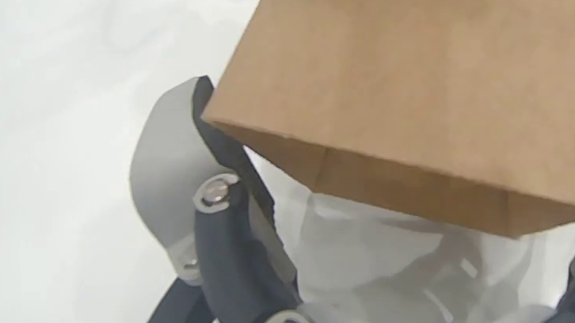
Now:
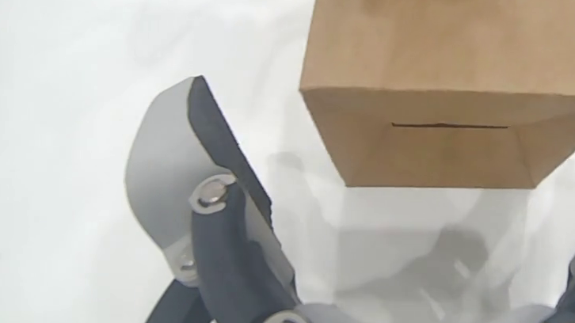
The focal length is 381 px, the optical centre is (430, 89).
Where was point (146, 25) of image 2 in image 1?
[120, 23]
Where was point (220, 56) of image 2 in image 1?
[198, 54]
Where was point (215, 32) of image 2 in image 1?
[192, 29]
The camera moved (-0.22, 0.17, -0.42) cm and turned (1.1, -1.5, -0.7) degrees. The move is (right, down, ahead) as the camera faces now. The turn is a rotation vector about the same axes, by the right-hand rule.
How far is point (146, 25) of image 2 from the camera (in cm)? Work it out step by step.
Match in image 1: (120, 23)
Lens distortion: too large to triangulate
Depth by eye ≈ 19.0 cm
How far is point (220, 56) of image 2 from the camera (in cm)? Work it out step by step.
Match in image 1: (198, 54)
Lens distortion: small
Corrected for the turn = (198, 54) rotated by (-1.1, 1.5, 0.7) degrees = (212, 59)
Disparity in x = 212 − 220 = -8 px, too small to triangulate
Depth by eye ≈ 18.4 cm
